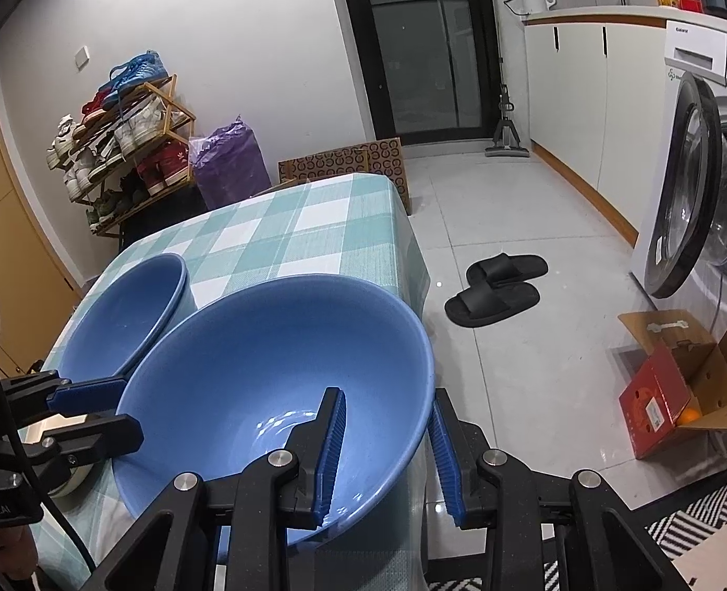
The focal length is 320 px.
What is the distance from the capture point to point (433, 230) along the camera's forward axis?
1191 millimetres

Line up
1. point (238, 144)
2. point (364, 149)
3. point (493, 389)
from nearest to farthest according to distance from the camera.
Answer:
point (493, 389)
point (238, 144)
point (364, 149)

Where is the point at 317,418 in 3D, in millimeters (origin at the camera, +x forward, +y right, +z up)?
(98, -15, -40)

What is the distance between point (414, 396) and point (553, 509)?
8.1 centimetres

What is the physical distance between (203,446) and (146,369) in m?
0.059

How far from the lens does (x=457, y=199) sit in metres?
1.336

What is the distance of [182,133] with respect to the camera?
3.401 feet

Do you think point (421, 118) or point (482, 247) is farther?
point (421, 118)

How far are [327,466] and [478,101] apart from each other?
203.8 cm

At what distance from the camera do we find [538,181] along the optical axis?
1369 mm

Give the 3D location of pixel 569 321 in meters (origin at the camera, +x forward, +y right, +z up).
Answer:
(0.744, 0.560, -0.063)

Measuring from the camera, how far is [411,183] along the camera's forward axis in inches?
61.05

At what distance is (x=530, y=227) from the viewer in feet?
3.568

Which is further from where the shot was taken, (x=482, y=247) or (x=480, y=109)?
(x=480, y=109)

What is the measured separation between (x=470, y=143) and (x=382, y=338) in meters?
1.926

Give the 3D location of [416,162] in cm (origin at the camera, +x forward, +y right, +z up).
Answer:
(175.7, 30.3, 78.8)

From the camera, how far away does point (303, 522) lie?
0.063 metres

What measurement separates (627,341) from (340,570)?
2.905 ft

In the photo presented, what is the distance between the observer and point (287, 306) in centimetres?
20.6

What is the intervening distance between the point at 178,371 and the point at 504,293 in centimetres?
82.7

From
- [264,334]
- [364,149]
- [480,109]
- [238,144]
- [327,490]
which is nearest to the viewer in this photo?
[327,490]

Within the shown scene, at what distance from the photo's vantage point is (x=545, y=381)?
64.2 cm

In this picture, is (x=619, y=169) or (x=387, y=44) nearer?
(x=619, y=169)
